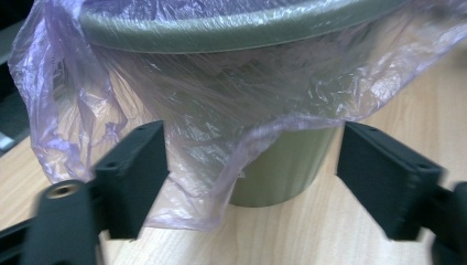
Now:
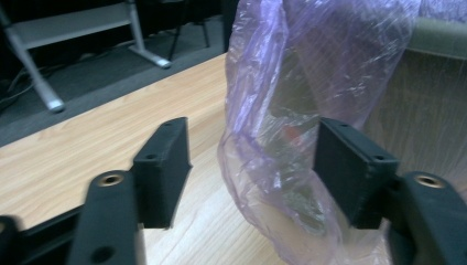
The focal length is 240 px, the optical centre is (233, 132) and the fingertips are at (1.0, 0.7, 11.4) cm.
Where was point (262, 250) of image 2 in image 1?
[197, 238]
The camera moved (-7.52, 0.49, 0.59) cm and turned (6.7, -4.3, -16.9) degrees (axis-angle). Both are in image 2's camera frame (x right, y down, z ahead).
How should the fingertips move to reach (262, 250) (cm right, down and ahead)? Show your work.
Match in image 1: (197, 238)
Lens distortion: small
Corrected for the turn = (197, 238) rotated by (-6.7, 4.3, 16.9) degrees = (179, 258)
Shift in x = 179 - 262 = -83 px
Pixels from centre = 179 - 233 = -54 px
Depth = (focal length * move right - pixels from centre * move ahead) / shift = (240 * (-7.52) - (-54) * 0.59) / (-83) = (-1804.8 - (-31.86)) / (-83) = -1772.94 / (-83) = 21.4 cm
Right of the camera = (x - centre x) * depth / focal length = (262 - 233) * 21.4 / 240 = 2.6 cm
Down from the camera = (y - centre y) * depth / focal length = (250 - 132) * 21.4 / 240 = 10.5 cm
Offset = (right, down, depth) - fingertips = (2.6, 10.5, 21.4) - (1.0, 0.7, 11.4) = (1.6, 9.8, 10.0) cm
Between the fingers? no
